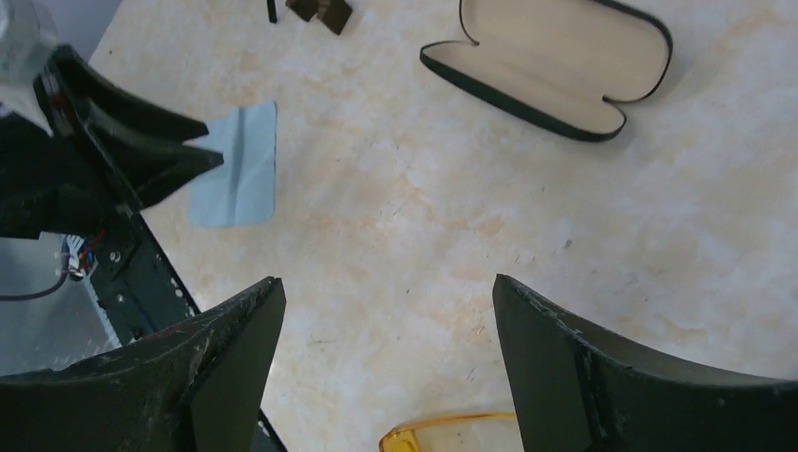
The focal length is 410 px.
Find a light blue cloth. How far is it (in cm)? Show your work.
Location: (233, 188)
Edges: (231, 225), (233, 111)
Size in the image = √((233 − 231)² + (225 − 111)²) = 114 px
True size ≈ 13.4 cm
Depth = focal length × true size ÷ size in the image = 410 × 13.4 ÷ 114 = 48.2 cm
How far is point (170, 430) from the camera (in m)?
0.074
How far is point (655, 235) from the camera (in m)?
0.268
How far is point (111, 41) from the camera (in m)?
0.622
